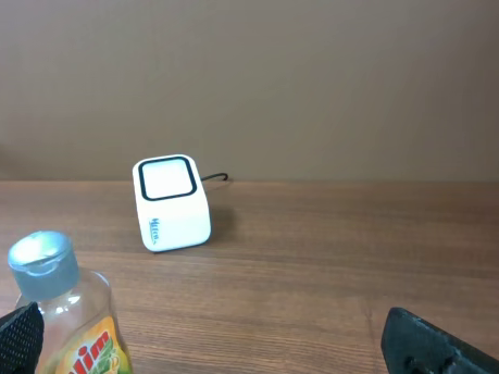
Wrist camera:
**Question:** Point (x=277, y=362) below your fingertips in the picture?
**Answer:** Yes.

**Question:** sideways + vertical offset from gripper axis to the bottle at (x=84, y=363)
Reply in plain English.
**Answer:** The in-plane displacement from the gripper axis to the bottle at (x=84, y=363) amounts to 0.070 m left and 0.092 m down.

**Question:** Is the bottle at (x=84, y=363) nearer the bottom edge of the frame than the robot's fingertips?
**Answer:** Yes.

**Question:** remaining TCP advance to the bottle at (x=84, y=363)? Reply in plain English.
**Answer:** In the pointing direction, the distance still to close between the jaws and the bottle at (x=84, y=363) is 0.063 m.

